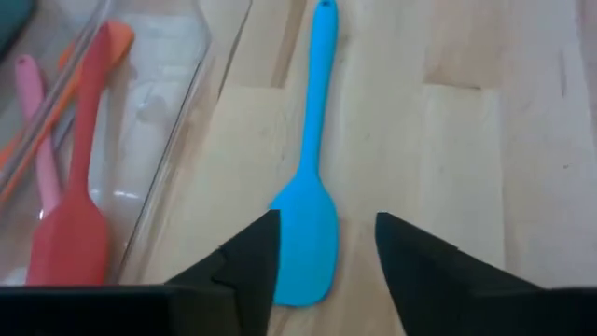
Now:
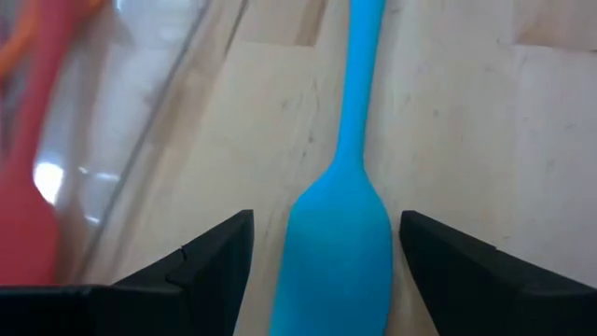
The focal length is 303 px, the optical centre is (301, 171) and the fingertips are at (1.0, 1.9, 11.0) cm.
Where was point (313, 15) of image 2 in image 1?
[282, 66]
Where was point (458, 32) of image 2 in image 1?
[385, 76]
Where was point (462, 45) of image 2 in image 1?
[387, 85]
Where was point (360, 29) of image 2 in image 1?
[314, 79]
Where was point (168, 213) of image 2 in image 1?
[184, 215]
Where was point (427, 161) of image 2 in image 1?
[360, 169]
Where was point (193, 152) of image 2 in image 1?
[199, 169]
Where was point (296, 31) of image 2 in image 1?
[270, 77]
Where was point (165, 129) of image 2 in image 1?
[177, 153]
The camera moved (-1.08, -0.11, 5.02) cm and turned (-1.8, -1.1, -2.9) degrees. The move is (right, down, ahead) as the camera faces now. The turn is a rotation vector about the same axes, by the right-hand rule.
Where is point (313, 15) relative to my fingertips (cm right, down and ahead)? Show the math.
In image 1: (282, 66)
Lens distortion: small
With the camera's turn undone = (282, 66) rotated by (1.8, 1.1, 2.9) degrees = (293, 55)
Shift in y = 55 - 15 = 40 px
Pixels from centre = 55 - 171 = -116 px
Depth = (focal length * move down - pixels from centre * move ahead) / shift = (303 * (-0.11) - (-116) * 5.02) / 40 = (-33.33 - (-582.32)) / 40 = 548.99 / 40 = 13.7 cm
Right of the camera = (x - centre x) * depth / focal length = (313 - 301) * 13.7 / 303 = 0.5 cm
Down from the camera = (y - centre y) * depth / focal length = (15 - 171) * 13.7 / 303 = -7.1 cm
Offset = (right, down, depth) - fingertips = (0.5, -7.1, 13.7) - (1.0, 1.9, 11.0) = (-0.5, -9.0, 2.7) cm
Between the fingers? no
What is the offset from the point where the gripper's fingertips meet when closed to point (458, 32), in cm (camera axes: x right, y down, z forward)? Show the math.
In image 1: (385, 76)
Lens distortion: small
With the camera's turn undone = (385, 76) rotated by (1.8, 1.1, 2.9) degrees = (397, 69)
Shift in x = 397 - 458 = -61 px
Pixels from centre = 397 - 301 = 96 px
Depth = (focal length * move right - pixels from centre * move ahead) / shift = (303 * (-1.08) - 96 * 5.02) / (-61) = (-327.24 - 481.92) / (-61) = -809.16 / (-61) = 13.3 cm
Right of the camera = (x - centre x) * depth / focal length = (458 - 301) * 13.3 / 303 = 6.9 cm
Down from the camera = (y - centre y) * depth / focal length = (32 - 171) * 13.3 / 303 = -6.1 cm
Offset = (right, down, depth) - fingertips = (6.9, -6.1, 13.3) - (1.0, 1.9, 11.0) = (5.9, -8.0, 2.3) cm
Between the fingers? no
